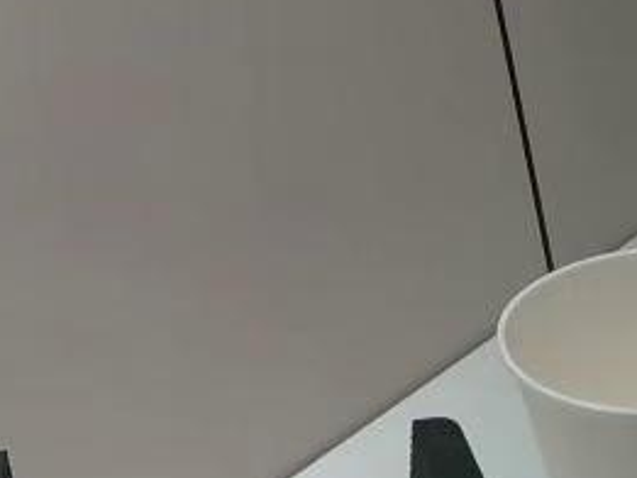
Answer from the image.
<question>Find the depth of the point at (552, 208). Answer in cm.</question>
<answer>around 53.6 centimetres</answer>
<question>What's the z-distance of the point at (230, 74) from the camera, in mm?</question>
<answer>around 394 millimetres</answer>
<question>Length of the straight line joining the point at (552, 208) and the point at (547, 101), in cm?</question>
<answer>around 5.8 centimetres</answer>
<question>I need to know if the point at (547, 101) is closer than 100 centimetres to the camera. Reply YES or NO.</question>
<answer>YES</answer>
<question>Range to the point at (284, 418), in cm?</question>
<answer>around 44.2 centimetres</answer>
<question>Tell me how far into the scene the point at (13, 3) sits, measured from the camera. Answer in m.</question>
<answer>around 0.329 metres</answer>
